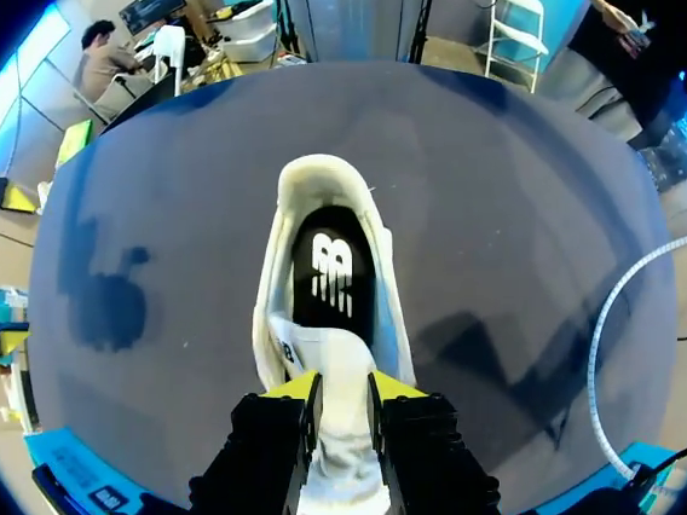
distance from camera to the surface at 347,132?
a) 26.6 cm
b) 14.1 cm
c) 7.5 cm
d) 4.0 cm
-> a
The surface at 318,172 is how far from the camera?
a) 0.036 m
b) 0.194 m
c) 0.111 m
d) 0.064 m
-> c
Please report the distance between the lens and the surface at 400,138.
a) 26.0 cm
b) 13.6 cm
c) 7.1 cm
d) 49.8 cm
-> a
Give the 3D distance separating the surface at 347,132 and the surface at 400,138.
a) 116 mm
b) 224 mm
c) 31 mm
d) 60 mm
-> d
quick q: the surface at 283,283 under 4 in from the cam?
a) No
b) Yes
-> a
